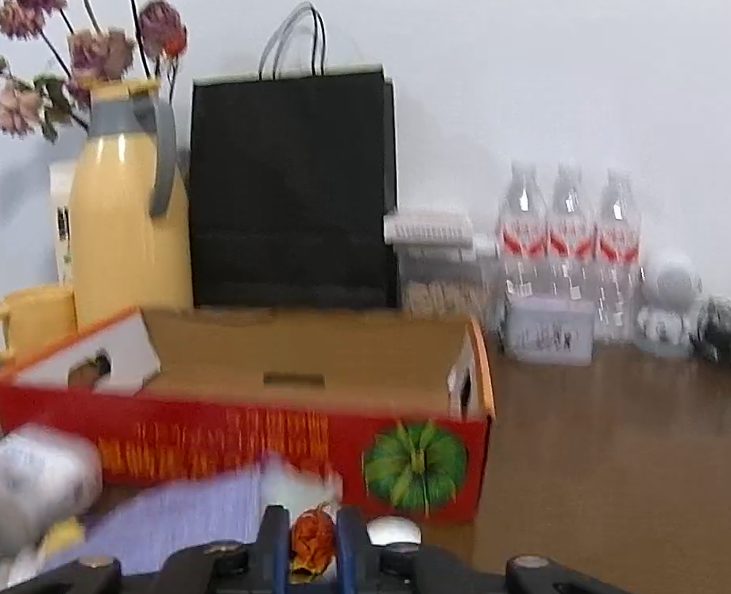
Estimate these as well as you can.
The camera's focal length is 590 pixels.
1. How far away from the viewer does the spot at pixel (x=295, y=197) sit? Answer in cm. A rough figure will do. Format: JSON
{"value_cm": 70}
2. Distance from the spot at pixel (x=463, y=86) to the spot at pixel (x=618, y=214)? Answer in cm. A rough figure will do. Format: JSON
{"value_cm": 26}
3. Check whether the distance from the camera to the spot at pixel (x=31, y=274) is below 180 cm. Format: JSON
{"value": true}
